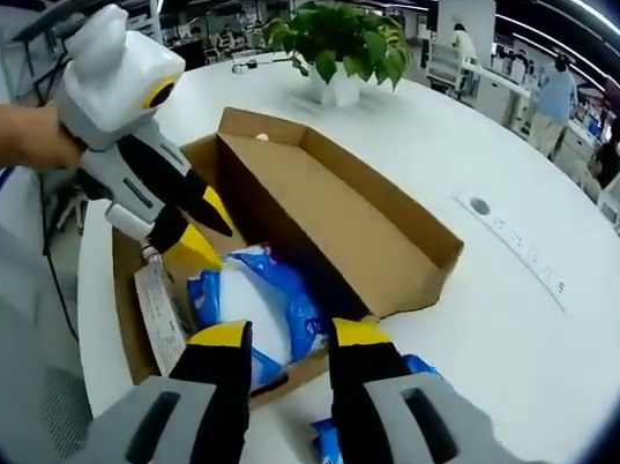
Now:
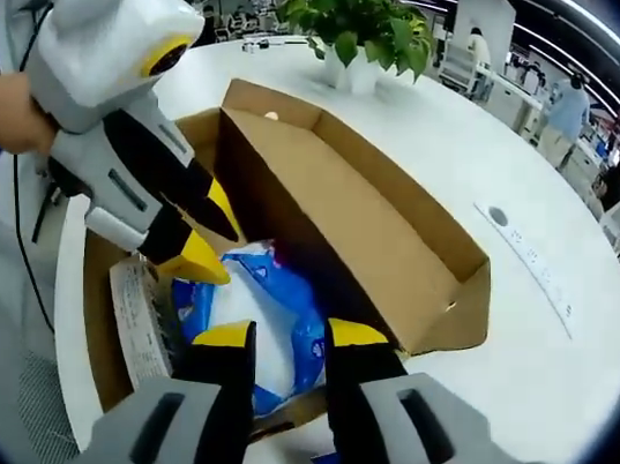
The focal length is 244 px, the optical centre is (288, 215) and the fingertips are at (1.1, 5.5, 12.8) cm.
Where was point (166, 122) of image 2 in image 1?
[166, 142]
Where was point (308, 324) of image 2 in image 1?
[300, 306]
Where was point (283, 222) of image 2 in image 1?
[276, 226]
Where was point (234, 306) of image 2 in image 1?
[238, 294]
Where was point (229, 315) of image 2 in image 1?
[235, 301]
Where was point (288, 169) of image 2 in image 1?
[277, 182]
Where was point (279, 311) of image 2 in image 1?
[276, 296]
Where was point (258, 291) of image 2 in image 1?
[257, 281]
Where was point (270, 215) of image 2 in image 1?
[263, 219]
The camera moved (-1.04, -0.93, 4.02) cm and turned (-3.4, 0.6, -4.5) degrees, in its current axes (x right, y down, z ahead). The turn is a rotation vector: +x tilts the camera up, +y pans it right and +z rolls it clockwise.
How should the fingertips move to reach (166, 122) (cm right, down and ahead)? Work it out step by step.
Same point in image 1: (166, 142)
Lens distortion: too large to triangulate
Depth by eye ≈ 14.1 cm
Right of the camera ≈ -8.2 cm
Down from the camera ≈ -6.2 cm
Offset = (right, down, depth) − fingertips = (-8.2, -6.2, 14.1) − (1.1, 5.5, 12.8) = (-9.3, -11.7, 1.3) cm
Would the fingertips close on that exact spot? no
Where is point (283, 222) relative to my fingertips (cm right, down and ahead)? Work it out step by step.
Same point in image 1: (276, 226)
Lens distortion: small
Corrected for the turn = (276, 226) rotated by (3.4, -0.6, 4.5) degrees = (273, 210)
Shift in y = 210 − 222 = -12 px
Pixels from centre = 210 − 215 = -5 px
Depth = (focal length × move down − pixels from centre × move ahead) ÷ shift = (244 × (-0.93) − (-5) × 4.02) ÷ (-12) = (-226.92 − (-20.1)) ÷ (-12) = -206.82 ÷ (-12) = 17.2 cm
Right of the camera = (x − centre x) × depth ÷ focal length = (283 − 288) × 17.2 ÷ 244 = -0.4 cm
Down from the camera = (y − centre y) × depth ÷ focal length = (222 − 215) × 17.2 ÷ 244 = 0.5 cm
Offset = (right, down, depth) − fingertips = (-0.4, 0.5, 17.2) − (1.1, 5.5, 12.8) = (-1.5, -5.0, 4.4) cm
Would the fingertips close on that exact spot? no
